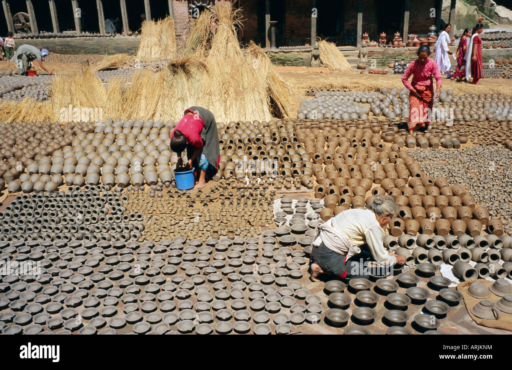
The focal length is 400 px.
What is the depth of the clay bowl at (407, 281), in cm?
422.7
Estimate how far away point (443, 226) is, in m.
5.238
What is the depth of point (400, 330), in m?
3.521
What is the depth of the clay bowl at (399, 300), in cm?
389.6
